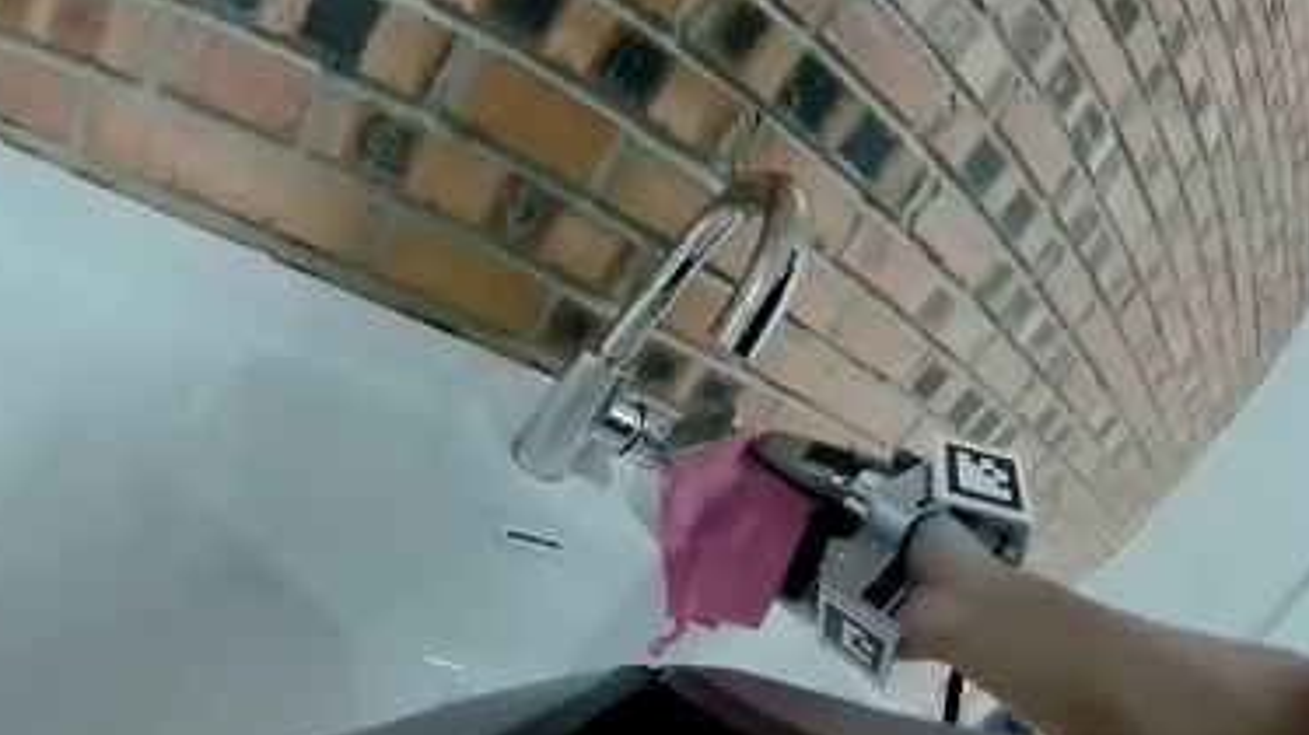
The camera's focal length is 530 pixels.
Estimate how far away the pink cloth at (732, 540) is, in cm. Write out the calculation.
Real span ≈ 13.2 cm
Opposite edges: (729, 624), (737, 442)
Apparent span = √((737 − 729)² + (624 − 442)²) = 182 px
Depth = focal length × real span / apparent span = 530 × 13.2 / 182 = 38.4 cm
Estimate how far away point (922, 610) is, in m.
0.257
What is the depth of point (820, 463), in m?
0.341
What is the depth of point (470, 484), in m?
0.359
